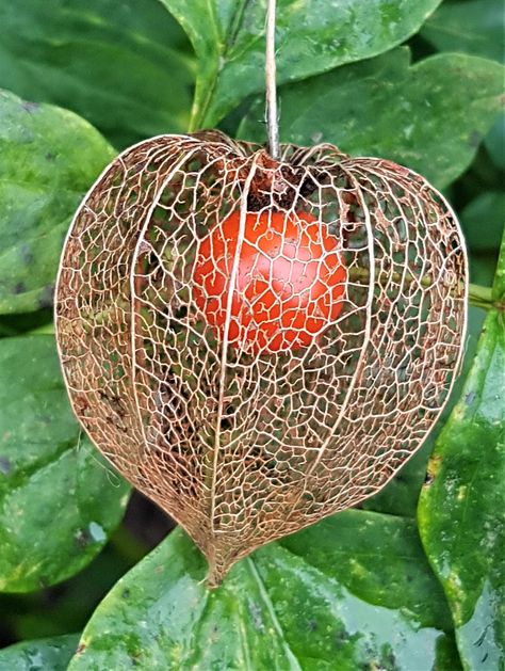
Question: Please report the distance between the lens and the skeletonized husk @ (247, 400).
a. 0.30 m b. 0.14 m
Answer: b.

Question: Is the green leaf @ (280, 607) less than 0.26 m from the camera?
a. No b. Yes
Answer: b.

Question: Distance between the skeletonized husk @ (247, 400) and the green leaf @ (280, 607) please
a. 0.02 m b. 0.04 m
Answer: b.

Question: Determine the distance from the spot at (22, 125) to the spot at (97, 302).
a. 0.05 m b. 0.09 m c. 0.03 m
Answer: c.

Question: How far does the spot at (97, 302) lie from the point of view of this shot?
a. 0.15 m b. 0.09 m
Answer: a.

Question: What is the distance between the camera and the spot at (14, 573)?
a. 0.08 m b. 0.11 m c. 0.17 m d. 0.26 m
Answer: c.

